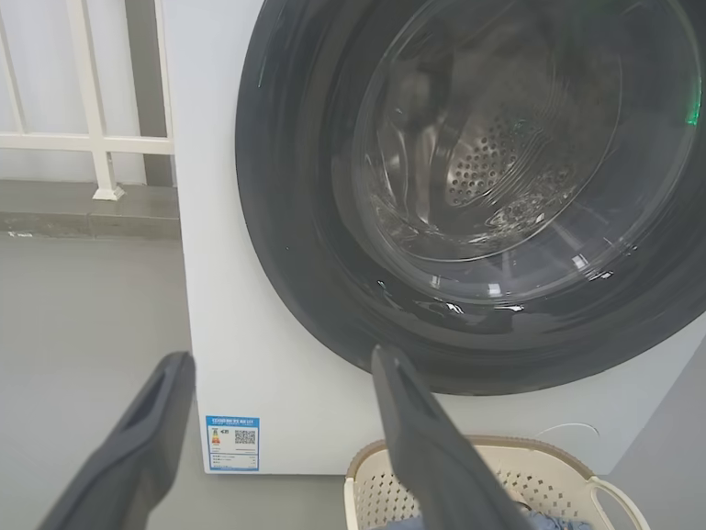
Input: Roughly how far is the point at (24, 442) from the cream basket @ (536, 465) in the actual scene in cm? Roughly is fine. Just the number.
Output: 69
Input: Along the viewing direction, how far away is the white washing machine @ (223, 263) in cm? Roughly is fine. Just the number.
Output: 42
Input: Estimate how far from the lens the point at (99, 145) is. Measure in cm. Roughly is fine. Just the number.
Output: 103
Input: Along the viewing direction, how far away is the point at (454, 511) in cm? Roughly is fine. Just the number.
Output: 7
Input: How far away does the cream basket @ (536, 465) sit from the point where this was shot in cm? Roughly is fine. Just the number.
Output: 56
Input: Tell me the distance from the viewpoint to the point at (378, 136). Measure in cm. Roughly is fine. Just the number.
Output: 41
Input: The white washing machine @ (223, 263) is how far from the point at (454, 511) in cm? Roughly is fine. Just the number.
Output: 38
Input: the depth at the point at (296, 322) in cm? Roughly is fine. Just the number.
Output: 47
